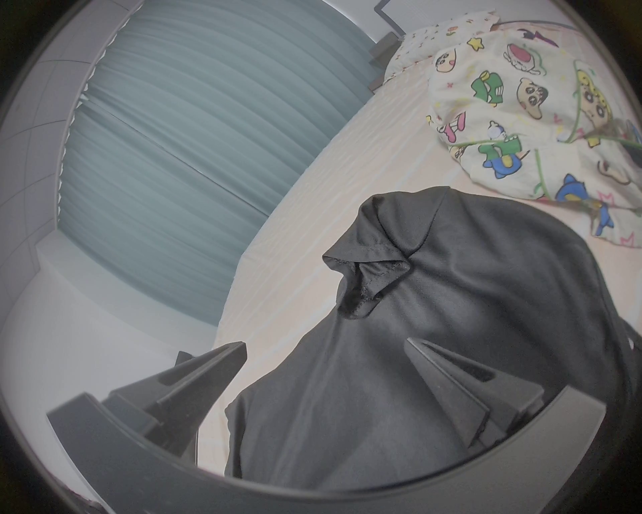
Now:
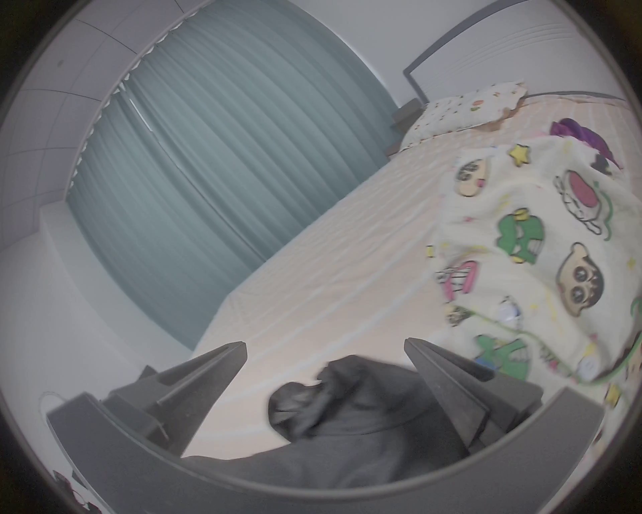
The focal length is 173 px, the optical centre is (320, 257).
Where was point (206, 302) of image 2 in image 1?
[222, 272]
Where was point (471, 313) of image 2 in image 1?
[471, 144]
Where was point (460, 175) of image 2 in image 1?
[438, 62]
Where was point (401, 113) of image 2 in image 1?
[379, 48]
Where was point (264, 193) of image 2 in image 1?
[256, 150]
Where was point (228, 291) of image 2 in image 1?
[240, 255]
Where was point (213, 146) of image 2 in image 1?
[193, 117]
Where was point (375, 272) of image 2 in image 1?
[387, 162]
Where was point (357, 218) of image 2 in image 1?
[356, 140]
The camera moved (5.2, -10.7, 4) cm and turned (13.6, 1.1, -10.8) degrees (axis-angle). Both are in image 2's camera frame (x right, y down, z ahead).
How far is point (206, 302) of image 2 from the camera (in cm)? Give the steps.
Match in image 1: (222, 272)
Lens distortion: too large to triangulate
Depth by eye ≈ 149.2 cm
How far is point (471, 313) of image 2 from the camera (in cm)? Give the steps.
Match in image 1: (471, 144)
Lens distortion: too large to triangulate
Depth by eye ≈ 11.4 cm
